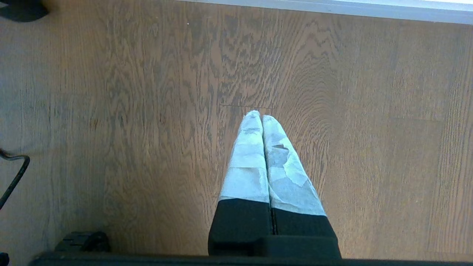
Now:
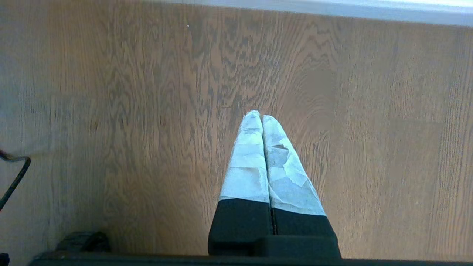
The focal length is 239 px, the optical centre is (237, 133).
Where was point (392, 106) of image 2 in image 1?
[392, 104]
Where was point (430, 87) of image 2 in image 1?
[430, 85]
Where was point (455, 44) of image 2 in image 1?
[455, 41]
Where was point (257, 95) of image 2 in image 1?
[257, 93]
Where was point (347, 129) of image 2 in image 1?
[348, 127]
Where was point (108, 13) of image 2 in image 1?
[107, 10]
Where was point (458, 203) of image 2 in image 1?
[458, 201]
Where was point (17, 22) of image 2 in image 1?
[16, 20]
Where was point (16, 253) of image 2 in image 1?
[15, 253]
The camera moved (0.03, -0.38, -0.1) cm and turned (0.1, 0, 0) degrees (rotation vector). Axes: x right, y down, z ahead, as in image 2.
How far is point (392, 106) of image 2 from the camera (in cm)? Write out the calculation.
In image 1: (392, 104)
Lens distortion: small
Corrected for the turn = (392, 104) rotated by (-0.1, 0, 0) degrees = (392, 104)
Shift in y = 104 − 106 = -2 px, too small to triangulate
Depth by eye ≈ 54.1 cm
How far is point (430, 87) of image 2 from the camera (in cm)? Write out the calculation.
In image 1: (430, 85)
Lens distortion: small
Corrected for the turn = (430, 85) rotated by (-0.1, 0, 0) degrees = (430, 85)
Shift in y = 85 − 87 = -2 px, too small to triangulate
Depth by eye ≈ 53.9 cm
